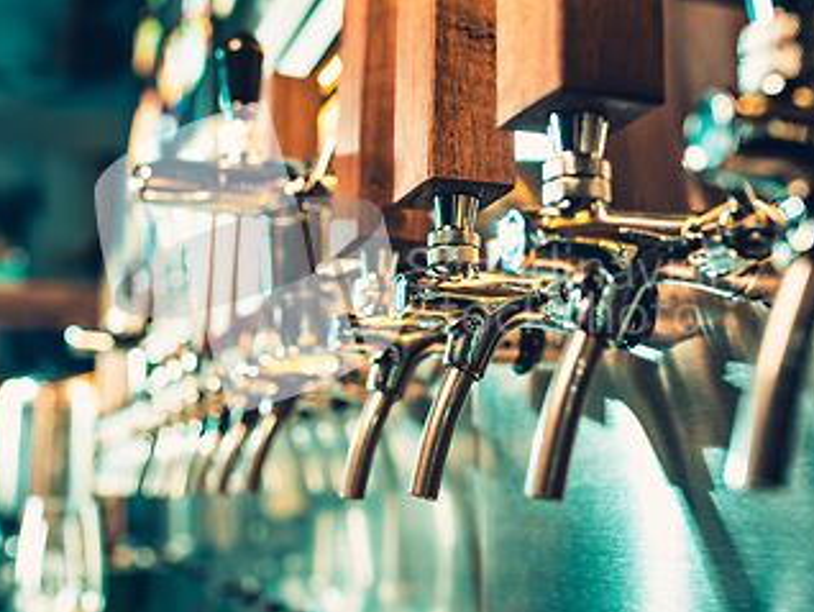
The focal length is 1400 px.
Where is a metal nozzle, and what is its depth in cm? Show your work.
Position in the image: (776, 377)
Edges: (746, 487), (812, 257)
Size in pixels = √((812 - 746)² + (487 - 257)²) = 239 px
Actual size ≈ 6.2 cm
Distance from the camera = focal length · actual size / size in pixels = 1400 · 6.2 / 239 = 36.3 cm
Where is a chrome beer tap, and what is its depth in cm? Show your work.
Position in the image: (618, 272)
Edges: (531, 492), (602, 119)
Size in pixels = √((602 - 531)² + (492 - 119)²) = 380 px
Actual size ≈ 12.6 cm
Distance from the camera = focal length · actual size / size in pixels = 1400 · 12.6 / 380 = 46.4 cm
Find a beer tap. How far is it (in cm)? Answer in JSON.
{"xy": [377, 193], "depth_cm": 67.1}
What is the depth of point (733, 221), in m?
0.46
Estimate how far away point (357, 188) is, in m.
0.67
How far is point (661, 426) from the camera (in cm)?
60.6
